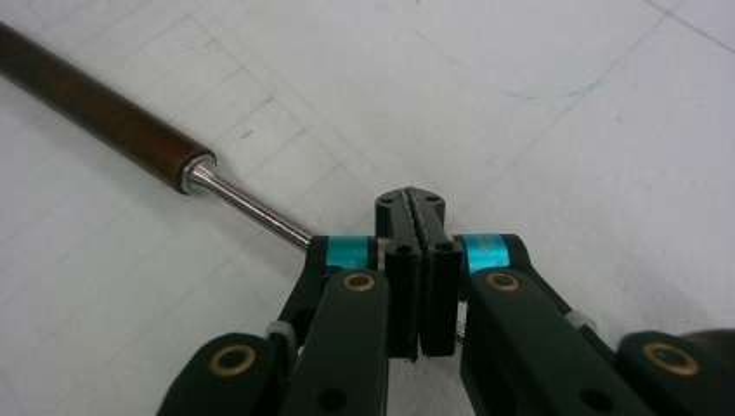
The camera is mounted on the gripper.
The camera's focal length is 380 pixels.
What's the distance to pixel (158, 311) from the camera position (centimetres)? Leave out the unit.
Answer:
11.7
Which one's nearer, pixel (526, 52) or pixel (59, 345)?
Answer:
pixel (59, 345)
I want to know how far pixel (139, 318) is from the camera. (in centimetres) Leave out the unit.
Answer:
11.6
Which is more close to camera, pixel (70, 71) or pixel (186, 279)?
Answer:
pixel (186, 279)
